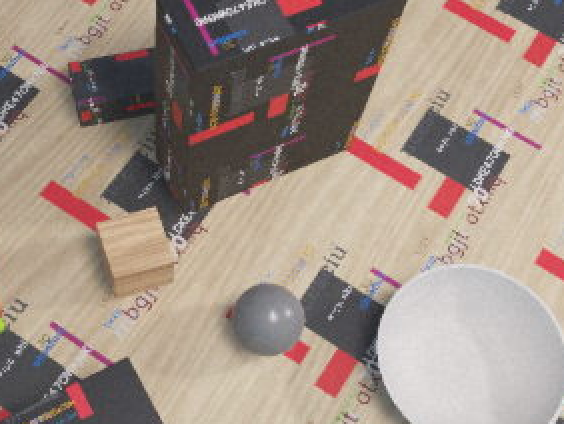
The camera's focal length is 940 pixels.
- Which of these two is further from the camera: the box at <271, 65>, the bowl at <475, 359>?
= bowl
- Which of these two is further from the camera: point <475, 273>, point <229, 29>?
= point <475, 273>
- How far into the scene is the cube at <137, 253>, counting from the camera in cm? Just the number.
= 70.7
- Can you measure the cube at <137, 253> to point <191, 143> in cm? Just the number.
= 10.1
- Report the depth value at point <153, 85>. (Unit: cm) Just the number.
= 78.4
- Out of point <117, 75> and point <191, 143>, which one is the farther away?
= point <117, 75>
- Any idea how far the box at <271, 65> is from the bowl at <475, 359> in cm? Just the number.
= 29.4
